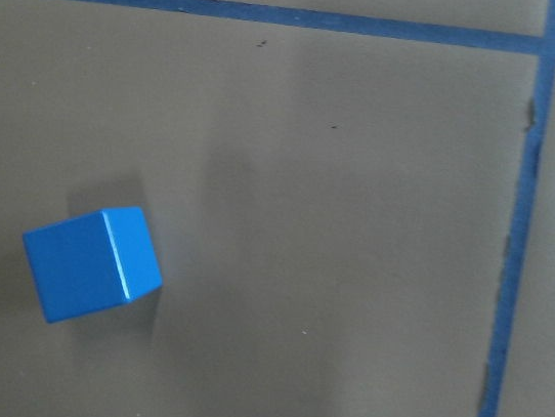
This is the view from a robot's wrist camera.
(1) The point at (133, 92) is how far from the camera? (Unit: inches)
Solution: roughly 11.4 inches
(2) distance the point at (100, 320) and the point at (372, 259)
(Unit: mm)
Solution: roughly 171 millimeters
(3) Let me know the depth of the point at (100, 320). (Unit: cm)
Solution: roughly 29.5 centimeters
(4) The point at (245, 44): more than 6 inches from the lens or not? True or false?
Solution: true
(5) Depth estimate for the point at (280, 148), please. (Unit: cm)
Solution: roughly 27.9 centimeters
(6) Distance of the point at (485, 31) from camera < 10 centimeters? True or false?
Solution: false
